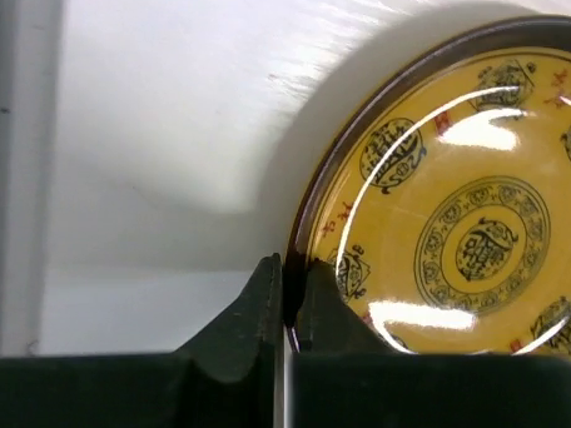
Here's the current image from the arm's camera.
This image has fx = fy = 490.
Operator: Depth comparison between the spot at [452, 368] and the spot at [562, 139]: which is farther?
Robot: In terms of distance to the camera, between the spot at [452, 368] and the spot at [562, 139] the larger belongs to the spot at [562, 139].
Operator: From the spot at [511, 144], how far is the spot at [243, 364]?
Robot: Between the spot at [511, 144] and the spot at [243, 364], the distance is 11.4 centimetres.
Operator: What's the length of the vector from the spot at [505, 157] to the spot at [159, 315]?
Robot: In the real scene, the spot at [505, 157] and the spot at [159, 315] are separated by 11.7 centimetres, point to point.
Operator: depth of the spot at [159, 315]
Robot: The z-distance from the camera to the spot at [159, 315] is 15.0 centimetres.
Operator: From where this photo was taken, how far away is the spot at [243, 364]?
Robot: The spot at [243, 364] is at a depth of 7.4 centimetres.
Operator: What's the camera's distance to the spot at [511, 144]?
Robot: Seen from the camera, the spot at [511, 144] lies at a depth of 14.7 centimetres.
